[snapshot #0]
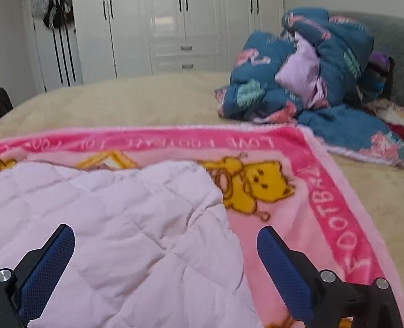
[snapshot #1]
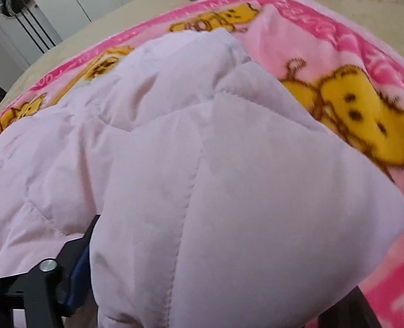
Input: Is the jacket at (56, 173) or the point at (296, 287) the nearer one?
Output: The point at (296, 287).
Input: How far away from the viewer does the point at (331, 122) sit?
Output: 18.8 centimeters.
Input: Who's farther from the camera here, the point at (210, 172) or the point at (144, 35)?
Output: The point at (144, 35).
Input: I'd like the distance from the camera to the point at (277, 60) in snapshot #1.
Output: 26.8 centimeters.
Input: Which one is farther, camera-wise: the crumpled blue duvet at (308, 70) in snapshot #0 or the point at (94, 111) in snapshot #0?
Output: The point at (94, 111) in snapshot #0.
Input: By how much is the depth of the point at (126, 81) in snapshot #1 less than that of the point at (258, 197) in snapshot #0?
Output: 25.4 centimeters.
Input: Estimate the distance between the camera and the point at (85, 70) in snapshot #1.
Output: 49.9 centimeters.
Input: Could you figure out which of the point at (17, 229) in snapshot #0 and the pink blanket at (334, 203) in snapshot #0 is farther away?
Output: The pink blanket at (334, 203) in snapshot #0.
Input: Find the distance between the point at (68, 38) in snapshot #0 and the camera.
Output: 234.9 centimeters.
